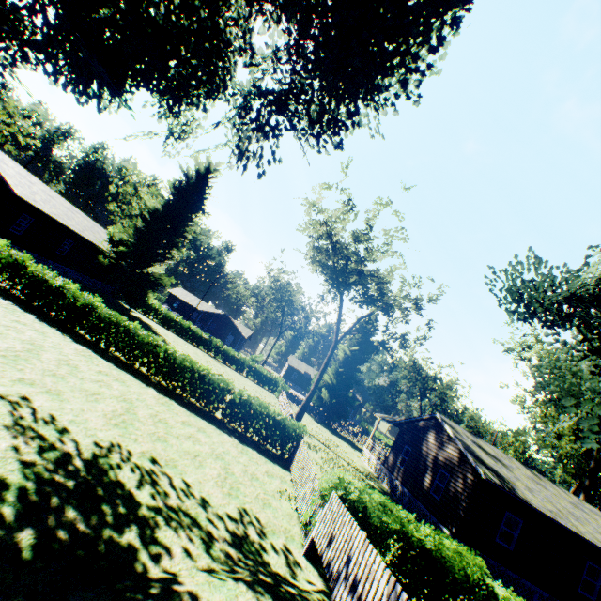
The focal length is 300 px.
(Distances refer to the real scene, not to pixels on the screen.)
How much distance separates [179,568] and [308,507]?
5.08 meters

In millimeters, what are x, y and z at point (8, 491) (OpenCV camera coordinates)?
(-4874, 3195, 5023)

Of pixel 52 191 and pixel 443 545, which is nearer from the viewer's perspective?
pixel 443 545

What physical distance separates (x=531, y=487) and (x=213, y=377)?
19266 mm

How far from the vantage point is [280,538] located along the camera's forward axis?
8328 millimetres

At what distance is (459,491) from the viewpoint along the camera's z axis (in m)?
16.8

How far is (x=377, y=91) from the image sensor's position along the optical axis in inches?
291

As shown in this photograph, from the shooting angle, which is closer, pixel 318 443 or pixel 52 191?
pixel 318 443

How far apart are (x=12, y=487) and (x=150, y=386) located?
9352mm

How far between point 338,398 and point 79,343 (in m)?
31.7

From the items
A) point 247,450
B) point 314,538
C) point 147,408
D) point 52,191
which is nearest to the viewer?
point 314,538

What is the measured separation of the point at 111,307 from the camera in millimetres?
29828

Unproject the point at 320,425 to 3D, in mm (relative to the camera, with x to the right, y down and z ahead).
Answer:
(2433, 15110, 36219)

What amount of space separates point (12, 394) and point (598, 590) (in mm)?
27432

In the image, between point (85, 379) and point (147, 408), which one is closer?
point (85, 379)

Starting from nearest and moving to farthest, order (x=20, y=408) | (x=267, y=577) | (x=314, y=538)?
1. (x=267, y=577)
2. (x=20, y=408)
3. (x=314, y=538)

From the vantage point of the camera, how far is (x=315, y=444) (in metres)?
23.5

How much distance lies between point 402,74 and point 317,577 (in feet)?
55.8

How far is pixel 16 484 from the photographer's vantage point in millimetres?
5234

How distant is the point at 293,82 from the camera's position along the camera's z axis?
32.9 ft

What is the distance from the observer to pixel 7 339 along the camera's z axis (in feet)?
33.8

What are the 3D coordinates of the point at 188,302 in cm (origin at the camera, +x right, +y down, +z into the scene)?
(-2579, 54, 6906)

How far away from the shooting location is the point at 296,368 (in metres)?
72.3
